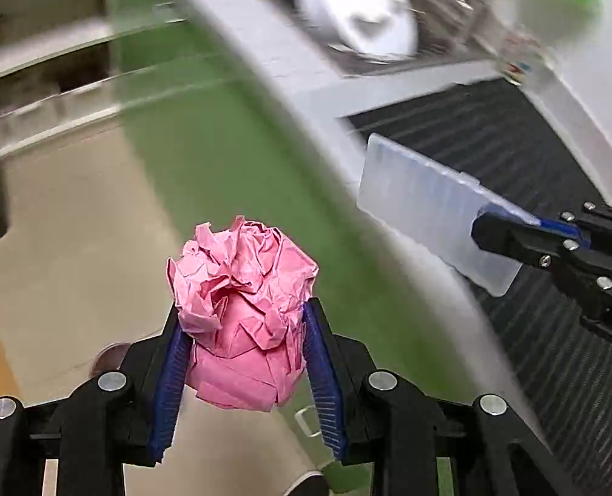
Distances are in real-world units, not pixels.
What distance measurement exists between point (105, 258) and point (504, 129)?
107.5 cm

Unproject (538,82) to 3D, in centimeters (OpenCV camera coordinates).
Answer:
(46.6, -30.0, 56.8)

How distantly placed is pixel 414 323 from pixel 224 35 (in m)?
0.39

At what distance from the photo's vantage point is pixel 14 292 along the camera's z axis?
34.37 inches

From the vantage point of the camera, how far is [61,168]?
108.5 centimetres

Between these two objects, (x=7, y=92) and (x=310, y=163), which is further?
(x=7, y=92)

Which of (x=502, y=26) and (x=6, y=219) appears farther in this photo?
(x=6, y=219)

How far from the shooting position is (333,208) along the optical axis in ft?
1.26

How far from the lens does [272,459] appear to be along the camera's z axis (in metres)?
0.94

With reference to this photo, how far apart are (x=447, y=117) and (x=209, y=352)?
0.43 meters

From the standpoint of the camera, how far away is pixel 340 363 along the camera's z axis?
0.09 metres

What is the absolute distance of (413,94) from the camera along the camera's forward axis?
42.3 cm

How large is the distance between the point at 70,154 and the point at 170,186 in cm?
52.4

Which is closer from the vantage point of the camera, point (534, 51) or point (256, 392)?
point (256, 392)

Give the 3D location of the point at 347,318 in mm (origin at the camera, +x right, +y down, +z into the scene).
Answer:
(54, 89, 468)

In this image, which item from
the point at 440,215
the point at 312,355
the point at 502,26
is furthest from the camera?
the point at 502,26

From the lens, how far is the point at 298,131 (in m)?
0.37

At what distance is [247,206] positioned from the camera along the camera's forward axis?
581 mm

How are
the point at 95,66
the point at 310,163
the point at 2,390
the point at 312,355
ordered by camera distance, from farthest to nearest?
the point at 95,66
the point at 2,390
the point at 310,163
the point at 312,355

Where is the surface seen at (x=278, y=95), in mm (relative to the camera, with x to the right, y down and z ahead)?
(-26, -158, 363)

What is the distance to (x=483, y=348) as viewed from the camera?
0.987ft

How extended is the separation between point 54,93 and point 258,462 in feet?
4.35

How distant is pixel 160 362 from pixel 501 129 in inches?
20.81
